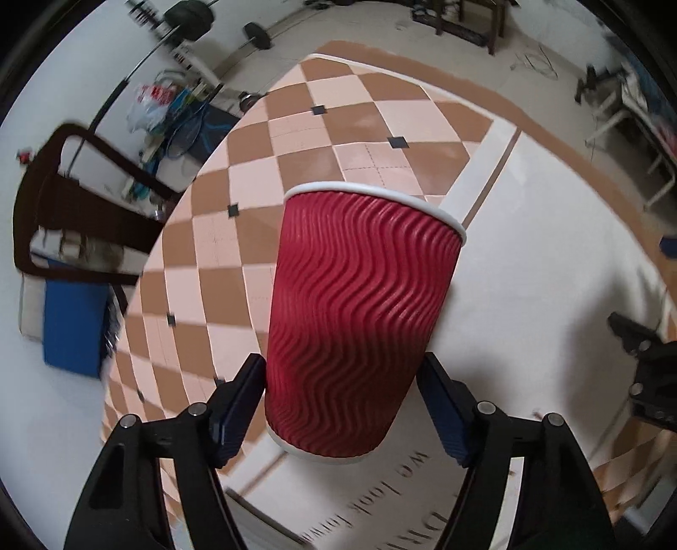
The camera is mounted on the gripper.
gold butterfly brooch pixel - Not in view.
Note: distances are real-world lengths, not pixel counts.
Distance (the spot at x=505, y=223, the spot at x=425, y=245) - 0.110 meters.
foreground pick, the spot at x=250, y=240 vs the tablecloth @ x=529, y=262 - The tablecloth @ x=529, y=262.
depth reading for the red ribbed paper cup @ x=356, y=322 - 0.085 meters.
